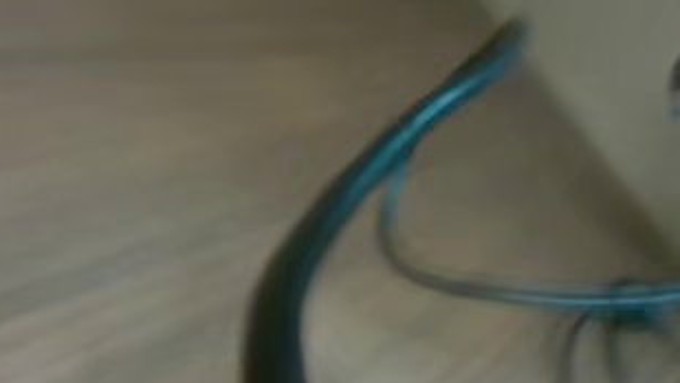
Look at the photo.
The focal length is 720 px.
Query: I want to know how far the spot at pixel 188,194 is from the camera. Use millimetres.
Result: 386 millimetres
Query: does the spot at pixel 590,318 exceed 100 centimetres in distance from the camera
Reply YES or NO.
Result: NO
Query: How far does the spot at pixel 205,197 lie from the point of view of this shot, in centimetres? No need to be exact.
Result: 39 centimetres
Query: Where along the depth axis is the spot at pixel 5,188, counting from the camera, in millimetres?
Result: 332 millimetres
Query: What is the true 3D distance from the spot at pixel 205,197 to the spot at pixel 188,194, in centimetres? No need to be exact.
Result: 1 centimetre
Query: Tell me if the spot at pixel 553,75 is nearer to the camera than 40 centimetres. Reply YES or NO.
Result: NO
